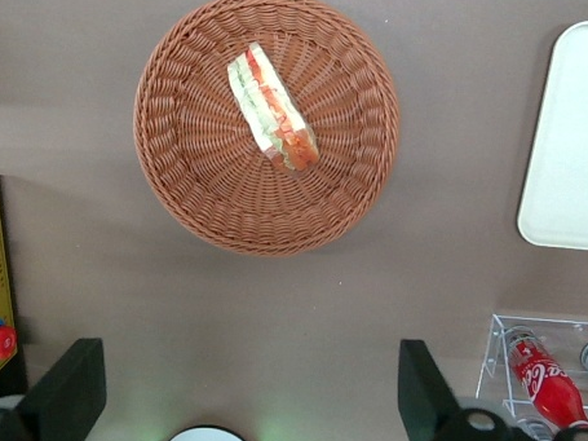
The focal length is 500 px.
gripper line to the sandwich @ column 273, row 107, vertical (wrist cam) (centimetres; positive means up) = 7.3
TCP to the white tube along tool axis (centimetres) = not in the image
